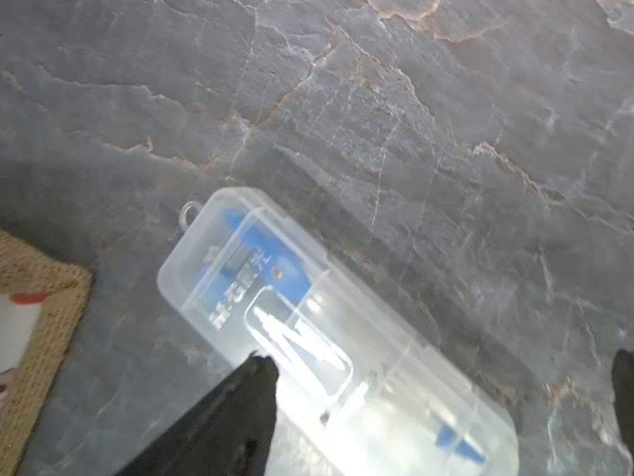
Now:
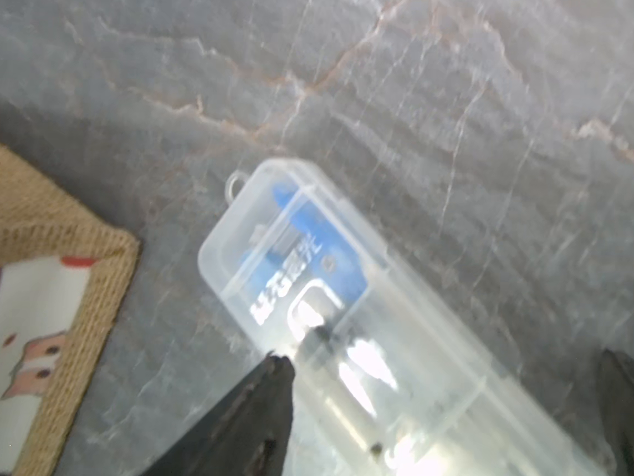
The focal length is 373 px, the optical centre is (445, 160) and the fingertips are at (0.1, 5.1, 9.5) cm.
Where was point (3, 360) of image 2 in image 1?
out of view
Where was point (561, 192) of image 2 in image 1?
[463, 198]
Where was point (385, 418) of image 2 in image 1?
[330, 390]
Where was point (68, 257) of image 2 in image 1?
[19, 294]
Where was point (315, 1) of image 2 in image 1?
[255, 52]
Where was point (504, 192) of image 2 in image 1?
[420, 202]
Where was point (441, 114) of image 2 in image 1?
[367, 142]
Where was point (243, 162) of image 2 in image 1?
[194, 193]
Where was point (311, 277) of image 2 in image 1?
[262, 284]
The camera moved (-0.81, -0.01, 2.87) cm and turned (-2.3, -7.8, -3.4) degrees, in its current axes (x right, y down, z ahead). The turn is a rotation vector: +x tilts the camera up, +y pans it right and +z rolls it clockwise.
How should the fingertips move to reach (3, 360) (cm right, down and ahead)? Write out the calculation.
Same point in image 1: out of view, so can't triangulate
Depth by eye ≈ 12.3 cm
Right of the camera ≈ -14.7 cm
Down from the camera ≈ 6.2 cm
From the fingertips = (right, down, depth) - fingertips = (-14.7, 6.2, 12.3) - (0.1, 5.1, 9.5) = (-14.8, 1.1, 2.8) cm
Between the fingers? no
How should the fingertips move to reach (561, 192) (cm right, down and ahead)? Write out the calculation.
Same point in image 1: (463, 198)
Lens distortion: small
Corrected for the turn = (463, 198) rotated by (2.3, 7.8, 3.4) degrees = (512, 186)
Disparity in x = 512 - 561 = -49 px
Pixels from centre = 512 - 445 = 67 px
Depth = (focal length * move right - pixels from centre * move ahead) / disparity = (373 * (-0.81) - 67 * 2.87) / (-49) = (-302.13 - 192.29) / (-49) = -494.42 / (-49) = 10.1 cm
Right of the camera = (x - centre x) * depth / focal length = (561 - 445) * 10.1 / 373 = 3.1 cm
Down from the camera = (y - centre y) * depth / focal length = (192 - 160) * 10.1 / 373 = 0.9 cm
From the fingertips = (right, down, depth) - fingertips = (3.1, 0.9, 10.1) - (0.1, 5.1, 9.5) = (3.0, -4.2, 0.6) cm
Between the fingers? no
